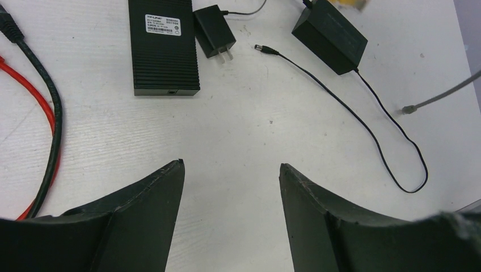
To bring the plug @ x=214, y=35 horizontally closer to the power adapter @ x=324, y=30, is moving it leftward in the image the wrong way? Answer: yes
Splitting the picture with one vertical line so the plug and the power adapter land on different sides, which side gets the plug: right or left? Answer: left
